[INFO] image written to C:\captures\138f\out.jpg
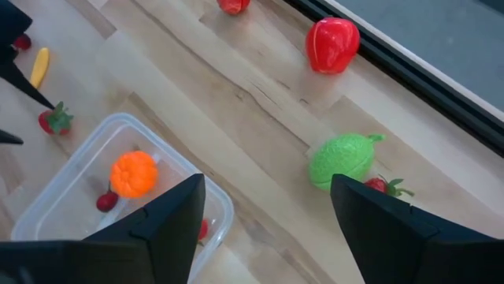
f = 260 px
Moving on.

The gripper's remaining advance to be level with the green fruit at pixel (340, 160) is 0.132 m.
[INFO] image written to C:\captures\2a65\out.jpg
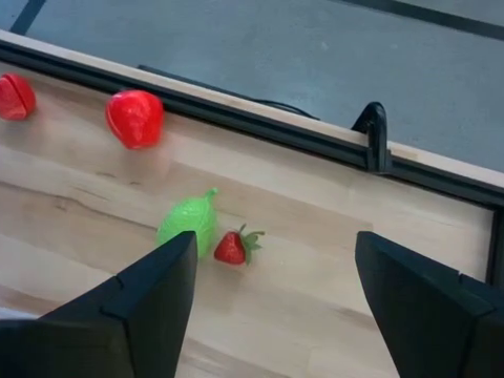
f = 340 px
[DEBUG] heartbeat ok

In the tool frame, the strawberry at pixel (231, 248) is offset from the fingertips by 0.032 m left, 0.109 m down and 0.184 m forward.
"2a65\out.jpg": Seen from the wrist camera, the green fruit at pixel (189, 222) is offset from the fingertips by 0.070 m left.
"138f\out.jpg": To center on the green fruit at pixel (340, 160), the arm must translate right.
